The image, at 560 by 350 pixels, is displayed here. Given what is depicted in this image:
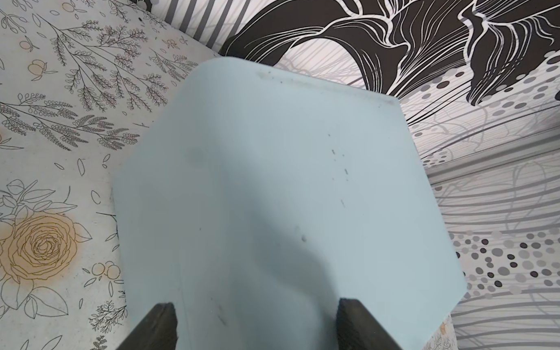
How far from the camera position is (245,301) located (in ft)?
0.300

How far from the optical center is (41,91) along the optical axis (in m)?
0.189

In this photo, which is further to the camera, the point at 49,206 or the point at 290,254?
the point at 49,206

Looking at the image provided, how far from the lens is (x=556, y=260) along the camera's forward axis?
0.523 meters

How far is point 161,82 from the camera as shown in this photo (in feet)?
0.863

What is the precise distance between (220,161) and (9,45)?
21.9 centimetres

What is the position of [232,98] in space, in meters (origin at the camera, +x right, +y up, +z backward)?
(-0.018, 0.027, -0.100)

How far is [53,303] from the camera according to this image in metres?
0.167

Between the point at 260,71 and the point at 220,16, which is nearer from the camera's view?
the point at 260,71

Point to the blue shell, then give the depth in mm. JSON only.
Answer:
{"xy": [279, 186], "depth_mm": 100}

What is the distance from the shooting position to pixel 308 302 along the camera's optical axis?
0.307 ft

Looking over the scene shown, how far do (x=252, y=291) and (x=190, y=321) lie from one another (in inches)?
1.89

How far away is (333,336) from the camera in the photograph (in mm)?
97

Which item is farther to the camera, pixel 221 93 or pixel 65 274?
pixel 65 274

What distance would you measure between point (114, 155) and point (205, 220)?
157 millimetres

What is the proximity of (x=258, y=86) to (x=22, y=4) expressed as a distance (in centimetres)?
23.7

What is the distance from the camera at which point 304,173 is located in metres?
0.112

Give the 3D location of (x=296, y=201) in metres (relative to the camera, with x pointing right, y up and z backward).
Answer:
(0.005, -0.009, -0.103)
